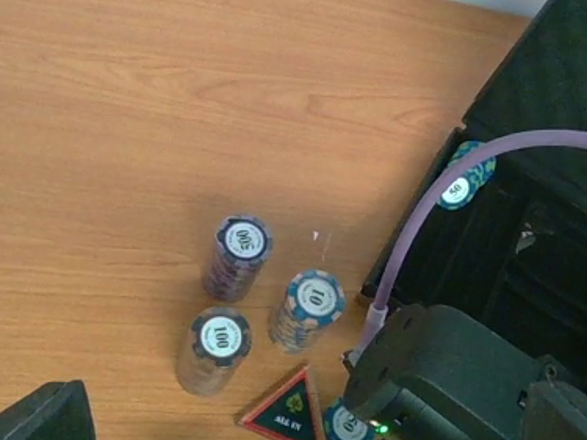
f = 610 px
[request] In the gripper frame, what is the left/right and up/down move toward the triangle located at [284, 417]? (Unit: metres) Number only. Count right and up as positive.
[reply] [-0.017, -0.254]
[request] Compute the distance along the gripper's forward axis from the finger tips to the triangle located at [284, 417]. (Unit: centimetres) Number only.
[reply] 25.8
